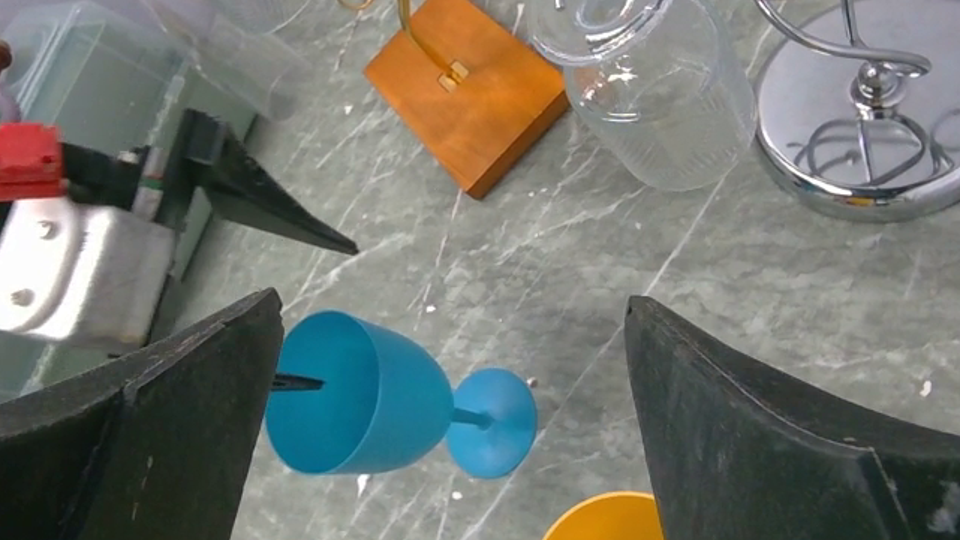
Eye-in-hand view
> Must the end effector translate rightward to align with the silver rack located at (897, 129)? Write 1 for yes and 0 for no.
1
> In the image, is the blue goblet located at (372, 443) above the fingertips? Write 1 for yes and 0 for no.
0.
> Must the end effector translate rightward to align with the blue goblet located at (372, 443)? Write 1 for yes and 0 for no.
0
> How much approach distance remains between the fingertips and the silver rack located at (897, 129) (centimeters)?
About 19.7cm along the axis.
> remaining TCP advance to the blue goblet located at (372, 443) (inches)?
Around 1.5in forward.
